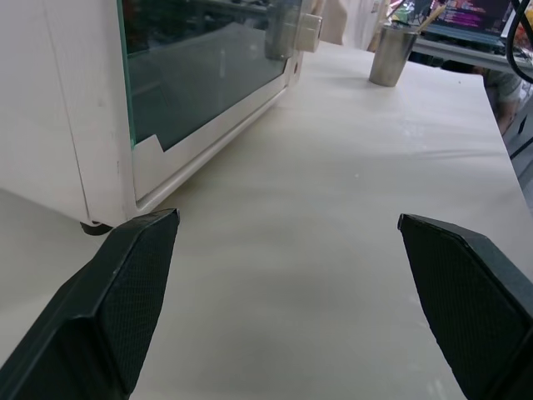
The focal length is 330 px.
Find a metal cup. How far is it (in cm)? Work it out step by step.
Position in the image: (388, 53)
Opposite edges: (377, 50), (408, 59)
Size in pixels = √((408 − 377)² + (59 − 50)²) = 32 px
Actual size ≈ 4.7 cm
Depth = focal length × actual size ÷ size in pixels = 330 × 4.7 ÷ 32 = 48.5 cm
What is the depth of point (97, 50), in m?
0.11
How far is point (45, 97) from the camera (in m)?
0.13
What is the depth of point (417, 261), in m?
0.09
